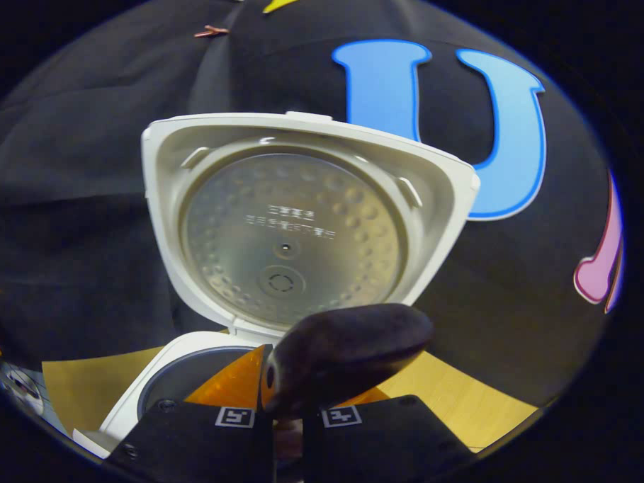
Please tell me the depth of the wooden spoon near 344,353 as seen from the camera. Measure in mm. Approximately 54 millimetres.
Which object has the greater depth, the point at 111,369 or the point at 306,248? The point at 111,369.
How much further from the lens than the point at 221,179 is the point at 200,284 (mm)? My estimate is 54 millimetres.
Which object, the point at 159,182 or the point at 327,292, has more distance to the camera? The point at 327,292, it's more distant.
is the point at 302,284 closer than 100 millimetres to the camera
Return a boolean. False
Quick check: how far is the wooden spoon near 344,353 from the point at 302,284 (mm)? It's about 128 millimetres.
What is the true 3D distance from the point at 327,292 to the point at 306,248 (mm)? Somewhere around 49 millimetres.
